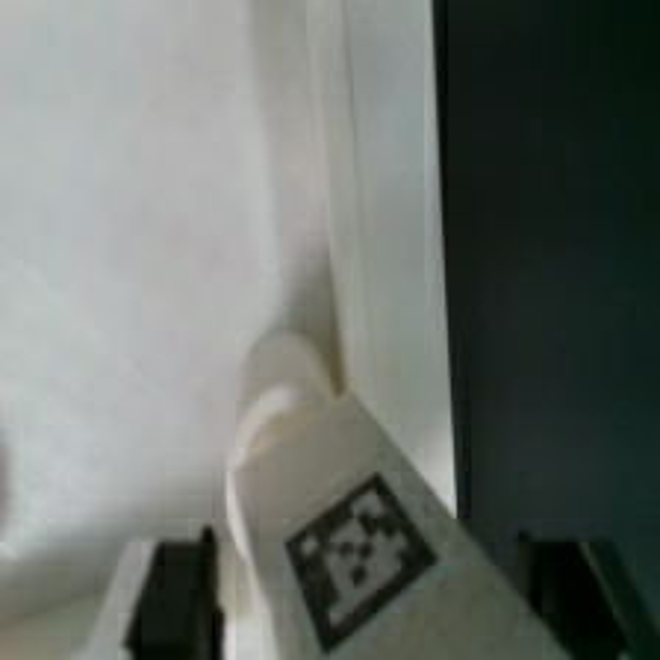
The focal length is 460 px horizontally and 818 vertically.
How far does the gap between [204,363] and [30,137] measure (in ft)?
0.184

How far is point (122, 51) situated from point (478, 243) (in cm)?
10.8

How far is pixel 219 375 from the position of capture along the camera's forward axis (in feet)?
0.461

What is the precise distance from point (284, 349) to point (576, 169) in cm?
9.9

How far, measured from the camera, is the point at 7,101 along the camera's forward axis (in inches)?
4.74

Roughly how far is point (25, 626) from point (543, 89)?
0.185 metres

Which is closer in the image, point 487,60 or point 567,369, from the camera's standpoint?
point 487,60

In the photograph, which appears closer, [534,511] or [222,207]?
[222,207]

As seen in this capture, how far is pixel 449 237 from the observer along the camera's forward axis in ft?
0.484

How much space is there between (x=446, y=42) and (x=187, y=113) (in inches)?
2.96

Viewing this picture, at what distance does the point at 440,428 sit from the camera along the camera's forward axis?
0.128 meters

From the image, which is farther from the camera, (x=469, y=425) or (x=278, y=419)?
(x=469, y=425)

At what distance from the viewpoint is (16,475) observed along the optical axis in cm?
13.6

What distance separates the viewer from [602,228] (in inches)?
6.12

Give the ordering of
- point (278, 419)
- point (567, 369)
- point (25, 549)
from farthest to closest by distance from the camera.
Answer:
point (567, 369)
point (25, 549)
point (278, 419)

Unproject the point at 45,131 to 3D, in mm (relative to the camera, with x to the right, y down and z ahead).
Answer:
(-76, -29, 123)

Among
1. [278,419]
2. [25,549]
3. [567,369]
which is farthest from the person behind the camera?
[567,369]

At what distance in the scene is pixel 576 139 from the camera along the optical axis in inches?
5.85

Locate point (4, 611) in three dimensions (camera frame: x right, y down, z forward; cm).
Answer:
(-10.1, 4.9, 14.2)

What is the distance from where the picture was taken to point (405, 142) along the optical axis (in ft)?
0.372

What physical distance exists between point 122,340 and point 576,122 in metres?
0.143

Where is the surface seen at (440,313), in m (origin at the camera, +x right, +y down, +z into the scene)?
(0.028, -0.002, 0.122)

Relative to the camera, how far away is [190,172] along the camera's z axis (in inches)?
5.12
